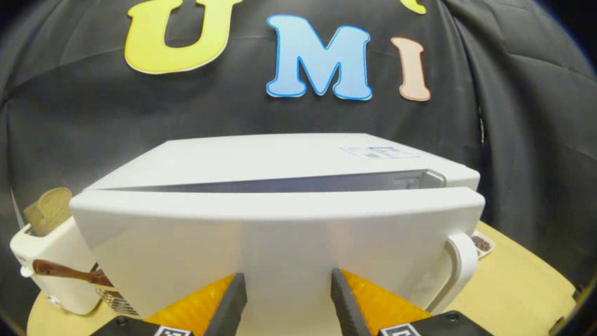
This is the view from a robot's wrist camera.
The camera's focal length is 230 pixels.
the smooth white microwave at pixel (286, 232) distance from viewpoint - 12.6 centimeters
3D distance between the smooth white microwave at pixel (286, 232) and pixel (108, 277) - 18.4 centimeters
pixel (440, 232) depth from viewpoint - 14.1 centimeters
pixel (108, 277) camera depth - 12.7 centimeters
